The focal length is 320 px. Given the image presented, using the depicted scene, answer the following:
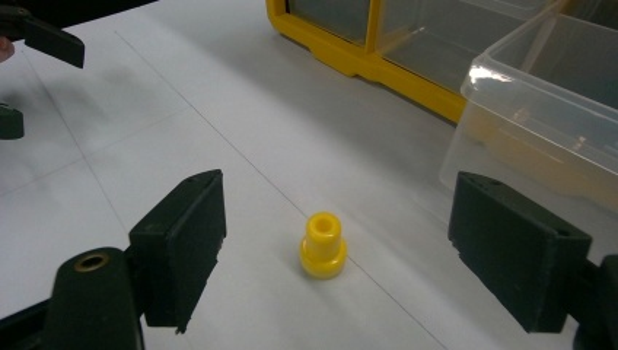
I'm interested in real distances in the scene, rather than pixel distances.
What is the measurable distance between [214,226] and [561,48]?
0.612 ft

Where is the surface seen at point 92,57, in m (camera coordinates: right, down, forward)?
(-0.231, -0.125, 0.337)

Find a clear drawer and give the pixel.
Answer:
[538, 124]

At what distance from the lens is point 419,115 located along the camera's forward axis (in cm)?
26.2

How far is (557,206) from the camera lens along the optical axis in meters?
0.141

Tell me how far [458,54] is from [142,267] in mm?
235

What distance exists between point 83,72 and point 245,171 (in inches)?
8.94

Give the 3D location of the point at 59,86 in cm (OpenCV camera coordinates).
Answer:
(-24.0, -8.4, 30.2)

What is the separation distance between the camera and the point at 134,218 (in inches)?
8.13

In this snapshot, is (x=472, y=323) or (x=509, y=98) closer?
(x=509, y=98)

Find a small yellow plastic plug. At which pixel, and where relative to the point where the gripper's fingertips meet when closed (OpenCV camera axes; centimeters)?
(324,245), offset (-0.1, 2.8, 4.1)

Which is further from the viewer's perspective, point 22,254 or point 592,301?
point 22,254

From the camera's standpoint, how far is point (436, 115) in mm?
262

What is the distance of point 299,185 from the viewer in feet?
0.720

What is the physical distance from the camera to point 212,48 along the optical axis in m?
0.343

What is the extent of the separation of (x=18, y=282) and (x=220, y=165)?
134 millimetres

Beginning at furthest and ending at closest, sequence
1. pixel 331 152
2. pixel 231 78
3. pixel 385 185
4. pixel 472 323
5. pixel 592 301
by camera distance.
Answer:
pixel 231 78
pixel 331 152
pixel 385 185
pixel 472 323
pixel 592 301

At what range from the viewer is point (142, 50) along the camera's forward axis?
0.344 m

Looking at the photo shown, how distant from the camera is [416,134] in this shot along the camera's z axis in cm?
24.8
